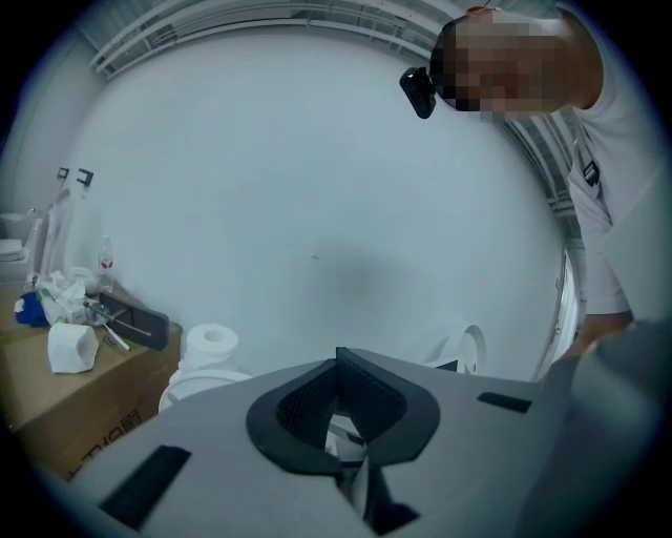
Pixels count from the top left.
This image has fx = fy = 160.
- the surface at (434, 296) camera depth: 54.7 cm
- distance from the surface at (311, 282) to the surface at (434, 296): 46.2 cm
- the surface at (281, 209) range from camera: 45.3 cm
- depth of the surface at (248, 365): 45.0 cm
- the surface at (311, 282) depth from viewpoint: 47.4 cm
